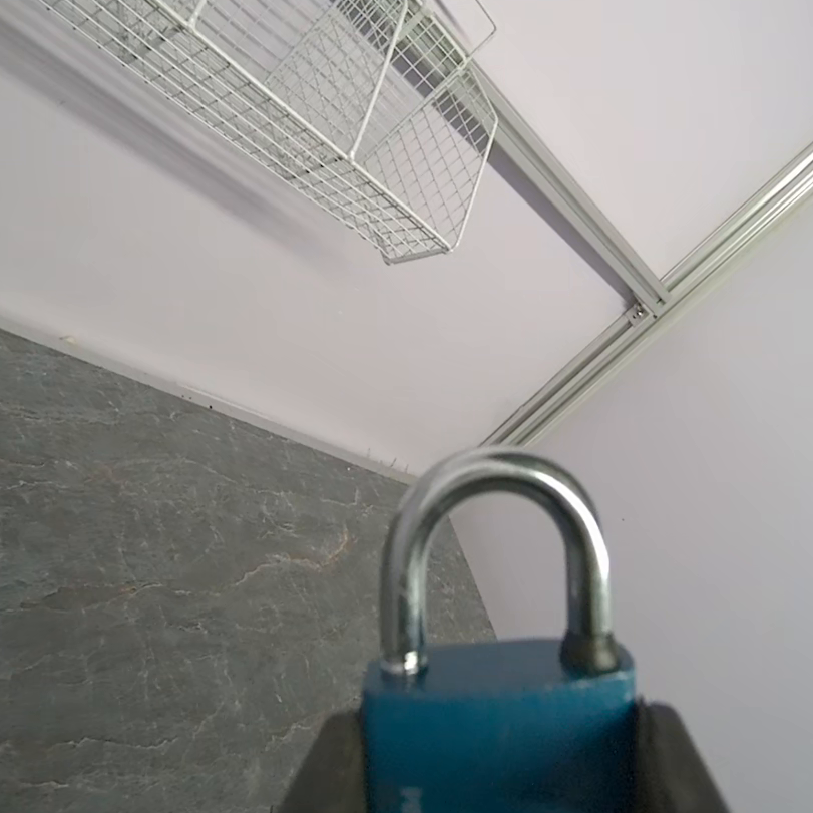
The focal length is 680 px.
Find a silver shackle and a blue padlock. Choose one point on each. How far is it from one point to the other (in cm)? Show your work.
Silver shackle: at (476, 471), depth ≈ 9.4 cm
Blue padlock: at (496, 726), depth ≈ 8.3 cm
Difference across the image ≈ 2.8 cm
Depth difference = 9.4 - 8.3 = 1.1 cm
Distance = √(difference across the image² + depth difference²) = √(2.8² + 1.1²) = 3.0 cm
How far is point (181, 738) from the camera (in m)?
0.431
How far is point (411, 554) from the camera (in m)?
0.093
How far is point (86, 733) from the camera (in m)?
0.388
